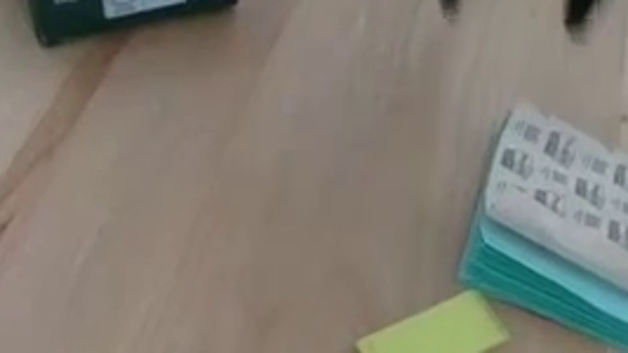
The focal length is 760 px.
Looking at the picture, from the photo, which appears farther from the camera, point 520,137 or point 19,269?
point 520,137

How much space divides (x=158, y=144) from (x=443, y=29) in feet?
0.430

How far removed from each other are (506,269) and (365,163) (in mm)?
63

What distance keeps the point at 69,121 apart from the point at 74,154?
13mm

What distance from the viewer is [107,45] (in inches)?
10.89

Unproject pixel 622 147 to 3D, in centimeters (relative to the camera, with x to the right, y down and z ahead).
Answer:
(12.4, -1.2, 29.7)

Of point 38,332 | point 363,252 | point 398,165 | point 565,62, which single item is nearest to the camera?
point 38,332

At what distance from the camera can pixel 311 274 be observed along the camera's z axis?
235mm

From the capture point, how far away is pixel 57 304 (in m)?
0.215

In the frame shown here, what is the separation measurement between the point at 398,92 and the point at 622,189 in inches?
3.57

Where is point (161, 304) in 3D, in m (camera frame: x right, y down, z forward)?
(-0.043, 0.037, 0.220)

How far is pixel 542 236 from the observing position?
243 millimetres

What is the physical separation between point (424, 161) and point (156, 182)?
0.092m

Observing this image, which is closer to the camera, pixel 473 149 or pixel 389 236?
pixel 389 236

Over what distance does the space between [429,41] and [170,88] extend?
0.106 meters

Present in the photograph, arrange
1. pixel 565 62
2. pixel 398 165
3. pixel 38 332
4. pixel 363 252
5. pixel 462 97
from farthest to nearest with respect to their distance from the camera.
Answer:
1. pixel 565 62
2. pixel 462 97
3. pixel 398 165
4. pixel 363 252
5. pixel 38 332

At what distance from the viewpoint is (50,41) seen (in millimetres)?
270

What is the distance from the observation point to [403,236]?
25.0 centimetres

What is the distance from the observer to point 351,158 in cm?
26.6

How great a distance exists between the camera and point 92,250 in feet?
0.745

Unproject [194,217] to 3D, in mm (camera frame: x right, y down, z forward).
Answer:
(-36, 13, 240)

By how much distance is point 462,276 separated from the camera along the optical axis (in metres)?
0.241

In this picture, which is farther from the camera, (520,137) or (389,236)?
(520,137)
